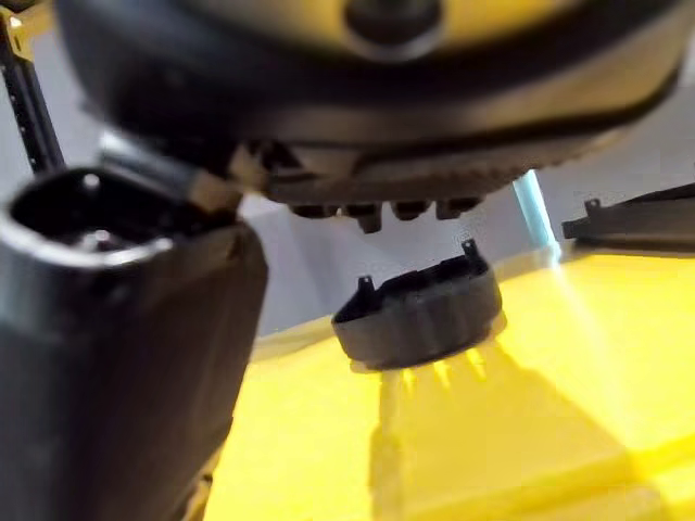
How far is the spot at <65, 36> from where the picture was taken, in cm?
4.7 cm

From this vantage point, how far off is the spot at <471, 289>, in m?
0.205 m

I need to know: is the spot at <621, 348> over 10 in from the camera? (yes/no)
no

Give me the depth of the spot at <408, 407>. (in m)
0.167 m

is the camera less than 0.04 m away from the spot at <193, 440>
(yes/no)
no

